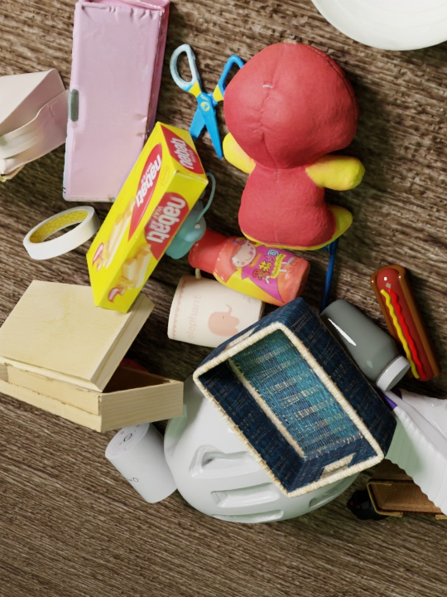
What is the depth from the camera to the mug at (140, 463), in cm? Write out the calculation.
Opposite edges: (119, 430), (175, 491)
Actual span parallel to the image plane: about 12.7 cm
Apparent span = sqrt((175 - 119)^2 + (491 - 430)^2) = 83 px
Focal length: about 760 px
Distance from the camera = focal length * actual span / apparent span = 760 * 12.7 / 83 = 116.3 cm
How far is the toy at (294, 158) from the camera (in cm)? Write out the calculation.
Opposite edges: (282, 43), (303, 250)
Actual span parallel to the image plane: about 20.4 cm
Apparent span = sqrt((303 - 282)^2 + (250 - 43)^2) = 208 px
Distance from the camera = focal length * actual span / apparent span = 760 * 20.4 / 208 = 74.5 cm
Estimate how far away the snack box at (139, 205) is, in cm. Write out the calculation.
Opposite edges: (189, 132), (96, 305)
Actual span parallel to the image plane: about 21.4 cm
Apparent span = sqrt((189 - 96)^2 + (305 - 132)^2) = 196 px
Distance from the camera = focal length * actual span / apparent span = 760 * 21.4 / 196 = 83.0 cm
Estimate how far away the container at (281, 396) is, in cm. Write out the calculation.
Opposite edges: (243, 329), (356, 473)
Actual span parallel to the image plane: about 20.2 cm
Apparent span = sqrt((356 - 243)^2 + (473 - 329)^2) = 183 px
Distance from the camera = focal length * actual span / apparent span = 760 * 20.2 / 183 = 83.9 cm
